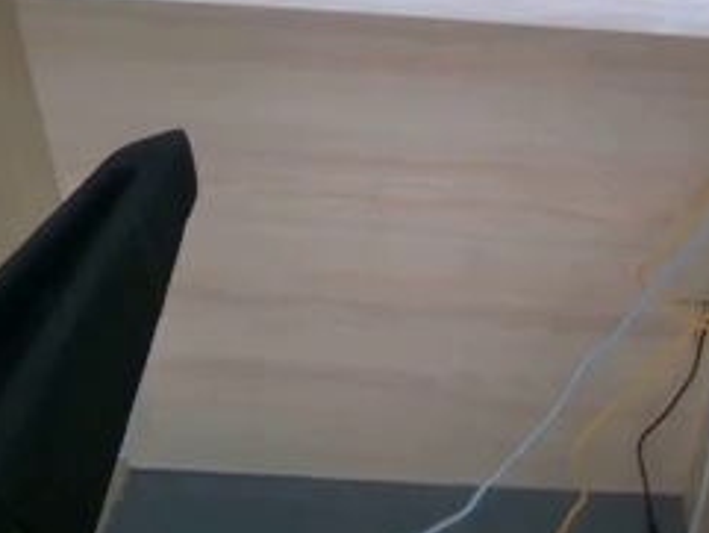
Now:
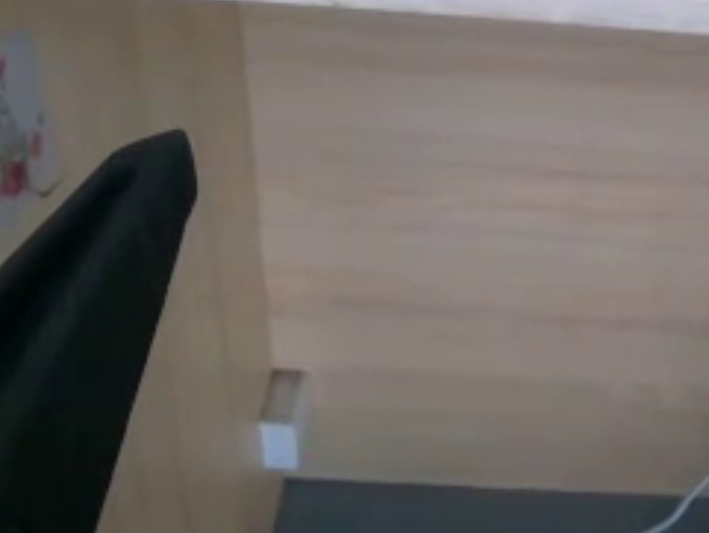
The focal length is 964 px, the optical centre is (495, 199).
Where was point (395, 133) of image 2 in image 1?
[178, 118]
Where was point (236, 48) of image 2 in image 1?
[11, 35]
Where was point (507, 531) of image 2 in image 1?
[340, 517]
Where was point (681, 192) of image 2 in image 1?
[468, 179]
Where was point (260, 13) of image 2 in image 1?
out of view
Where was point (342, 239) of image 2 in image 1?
hidden
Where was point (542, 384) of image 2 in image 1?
[366, 370]
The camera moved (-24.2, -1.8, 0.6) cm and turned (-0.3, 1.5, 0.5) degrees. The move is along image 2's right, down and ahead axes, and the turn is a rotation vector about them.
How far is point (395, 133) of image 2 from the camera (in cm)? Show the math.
Same point in image 1: (178, 118)
Lens distortion: small
With the camera's turn undone = (178, 118) rotated by (0.3, -1.5, -0.5) degrees = (149, 115)
Shift in x = 149 - 395 = -246 px
Pixels from centre = 149 - 495 = -346 px
Depth = (focal length × move right - pixels from centre × move ahead) / shift = (964 × (-24.2) - (-346) × 0.6) / (-246) = (-23328.8 - (-207.6)) / (-246) = -23121.2 / (-246) = 94.0 cm
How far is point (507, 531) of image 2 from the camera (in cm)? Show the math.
Same point in image 1: (340, 517)
Lens distortion: small
With the camera's turn undone = (340, 517) rotated by (0.3, -1.5, -0.5) degrees = (317, 514)
Shift in x = 317 - 507 = -190 px
Pixels from centre = 317 - 495 = -178 px
Depth = (focal length × move right - pixels from centre × move ahead) / shift = (964 × (-24.2) - (-178) × 0.6) / (-190) = (-23328.8 - (-106.8)) / (-190) = -23222 / (-190) = 122.2 cm
